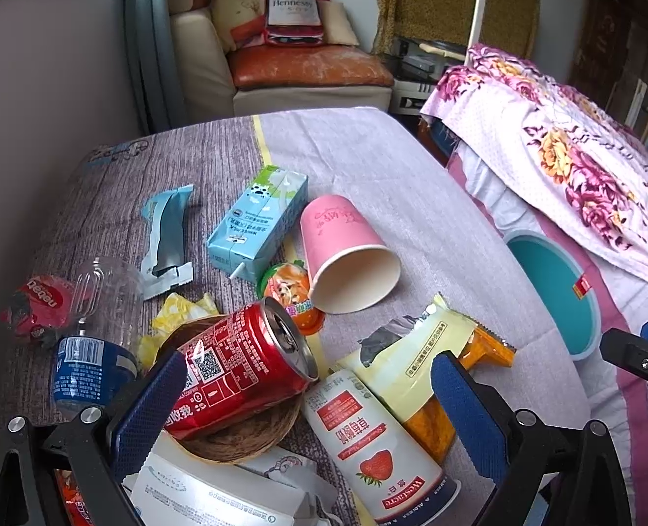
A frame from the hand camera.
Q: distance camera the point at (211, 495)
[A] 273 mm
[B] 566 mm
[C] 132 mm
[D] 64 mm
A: [C] 132 mm
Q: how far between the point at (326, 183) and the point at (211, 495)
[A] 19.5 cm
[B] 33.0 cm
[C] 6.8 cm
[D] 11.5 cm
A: [B] 33.0 cm
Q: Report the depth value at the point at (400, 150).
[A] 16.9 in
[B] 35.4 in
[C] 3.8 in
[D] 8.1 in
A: [A] 16.9 in
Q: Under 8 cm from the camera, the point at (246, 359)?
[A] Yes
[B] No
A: [B] No
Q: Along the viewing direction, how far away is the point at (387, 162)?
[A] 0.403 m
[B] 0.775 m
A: [A] 0.403 m
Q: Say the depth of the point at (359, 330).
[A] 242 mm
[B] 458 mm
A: [A] 242 mm
